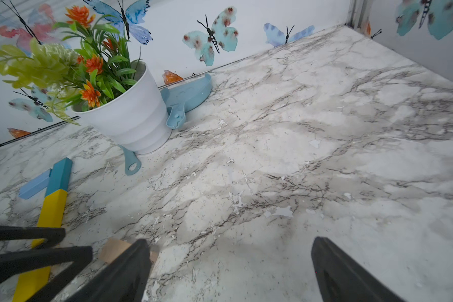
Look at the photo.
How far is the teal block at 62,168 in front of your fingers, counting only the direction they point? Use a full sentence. For the fingertips to be even with the teal block at 62,168, the arm must advance 233 millimeters.
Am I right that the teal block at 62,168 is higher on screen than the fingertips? Yes.
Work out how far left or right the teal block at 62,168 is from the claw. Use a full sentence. Lining my fingers up with the teal block at 62,168 takes a sideways move of 340 millimeters left.
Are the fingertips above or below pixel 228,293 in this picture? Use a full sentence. The fingertips appear above pixel 228,293 in the picture.
